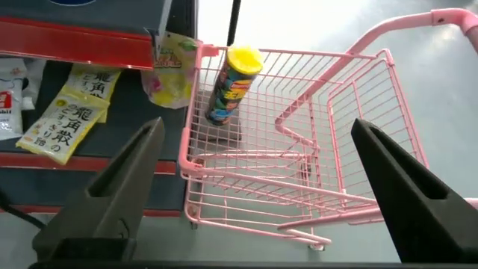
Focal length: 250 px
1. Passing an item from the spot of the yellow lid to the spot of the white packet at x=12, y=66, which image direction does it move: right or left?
Left
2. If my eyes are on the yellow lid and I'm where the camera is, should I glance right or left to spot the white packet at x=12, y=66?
Left
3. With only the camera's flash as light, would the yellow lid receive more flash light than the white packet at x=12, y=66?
Yes
